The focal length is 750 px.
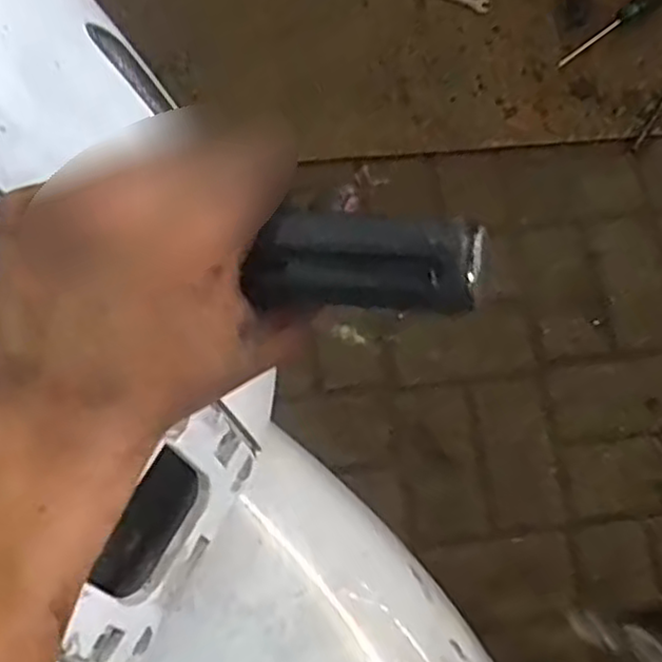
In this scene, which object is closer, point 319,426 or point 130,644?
point 130,644

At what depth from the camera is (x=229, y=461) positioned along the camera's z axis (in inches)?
16.01

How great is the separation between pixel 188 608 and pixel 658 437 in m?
0.808

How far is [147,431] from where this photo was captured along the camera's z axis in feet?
0.689

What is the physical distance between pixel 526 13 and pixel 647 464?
28.44 inches

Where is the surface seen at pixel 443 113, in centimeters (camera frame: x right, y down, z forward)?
(17.4, -33.8, 115.4)

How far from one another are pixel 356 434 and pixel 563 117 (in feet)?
1.991

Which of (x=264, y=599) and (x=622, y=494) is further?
(x=622, y=494)

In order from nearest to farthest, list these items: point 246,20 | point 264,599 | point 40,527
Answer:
point 40,527
point 264,599
point 246,20

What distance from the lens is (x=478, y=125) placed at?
1152mm

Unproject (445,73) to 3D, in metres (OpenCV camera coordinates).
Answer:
(0.179, -0.403, 1.164)

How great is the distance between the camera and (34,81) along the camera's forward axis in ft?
0.953

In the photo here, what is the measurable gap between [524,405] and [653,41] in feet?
2.247

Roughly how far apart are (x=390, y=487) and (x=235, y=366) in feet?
2.765

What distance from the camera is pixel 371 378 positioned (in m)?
1.041

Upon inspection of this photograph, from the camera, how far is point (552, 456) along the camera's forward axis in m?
1.032

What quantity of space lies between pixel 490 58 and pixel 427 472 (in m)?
0.658

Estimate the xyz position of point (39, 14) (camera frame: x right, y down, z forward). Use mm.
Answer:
(-121, -131, 303)

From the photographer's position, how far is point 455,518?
101.2 centimetres

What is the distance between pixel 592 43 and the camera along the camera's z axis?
3.934 ft

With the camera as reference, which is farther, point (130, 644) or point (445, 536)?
point (445, 536)

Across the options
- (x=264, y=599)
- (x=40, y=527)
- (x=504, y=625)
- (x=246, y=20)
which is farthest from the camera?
(x=246, y=20)

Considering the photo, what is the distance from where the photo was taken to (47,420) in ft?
0.654
